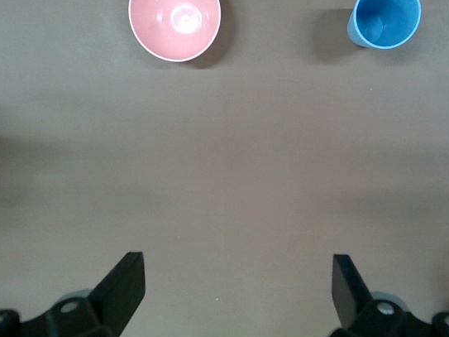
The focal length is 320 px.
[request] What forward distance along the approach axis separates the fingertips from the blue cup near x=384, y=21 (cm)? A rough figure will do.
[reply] 34 cm.
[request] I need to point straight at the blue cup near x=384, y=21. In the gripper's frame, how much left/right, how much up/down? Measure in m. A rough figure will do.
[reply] Right: 0.20 m, then up: 0.21 m.
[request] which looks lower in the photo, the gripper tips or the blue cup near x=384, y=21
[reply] The gripper tips.
